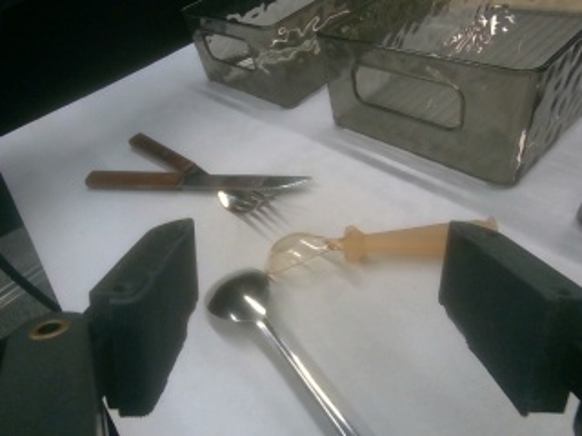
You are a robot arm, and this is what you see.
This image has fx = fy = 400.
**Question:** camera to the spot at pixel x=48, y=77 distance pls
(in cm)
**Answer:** 114.9 centimetres

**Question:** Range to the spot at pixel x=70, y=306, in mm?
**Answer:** 251 millimetres

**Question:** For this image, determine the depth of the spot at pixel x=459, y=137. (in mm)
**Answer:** 242 millimetres

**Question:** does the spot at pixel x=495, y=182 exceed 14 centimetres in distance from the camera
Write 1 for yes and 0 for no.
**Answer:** 1

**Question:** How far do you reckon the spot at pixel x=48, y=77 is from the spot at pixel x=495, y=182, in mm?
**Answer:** 1300 millimetres

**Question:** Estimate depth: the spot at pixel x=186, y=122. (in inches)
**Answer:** 15.5 inches

